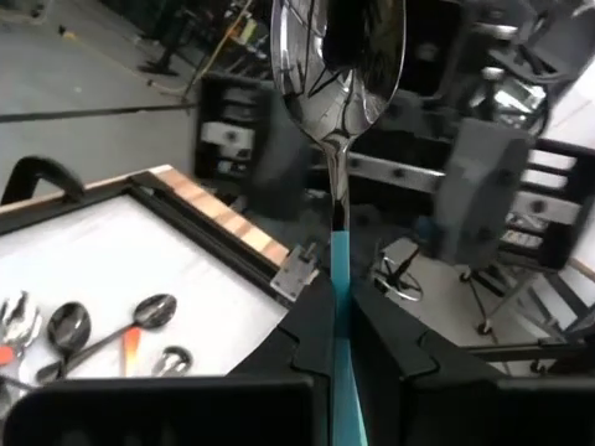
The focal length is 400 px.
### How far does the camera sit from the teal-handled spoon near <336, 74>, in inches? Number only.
4.4

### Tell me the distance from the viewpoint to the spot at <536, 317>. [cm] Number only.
357.9

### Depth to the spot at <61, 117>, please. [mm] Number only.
2486

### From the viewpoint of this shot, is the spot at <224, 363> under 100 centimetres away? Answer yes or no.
Yes

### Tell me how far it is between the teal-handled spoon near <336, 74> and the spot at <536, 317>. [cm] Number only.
418.2

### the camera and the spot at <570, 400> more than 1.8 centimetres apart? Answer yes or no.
Yes

